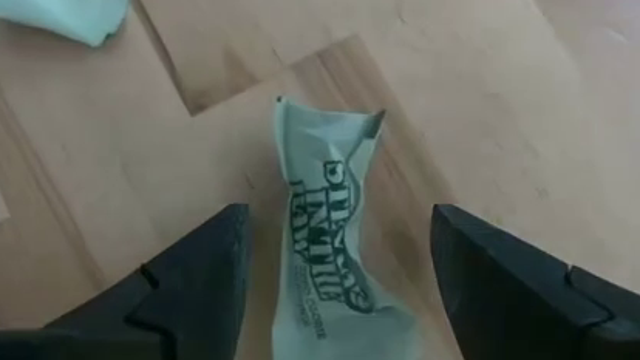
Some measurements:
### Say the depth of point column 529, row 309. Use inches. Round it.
3 in.

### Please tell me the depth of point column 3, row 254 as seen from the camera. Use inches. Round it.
4 in.

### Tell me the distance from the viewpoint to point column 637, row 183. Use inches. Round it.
5 in.

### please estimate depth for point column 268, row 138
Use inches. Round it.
4 in.

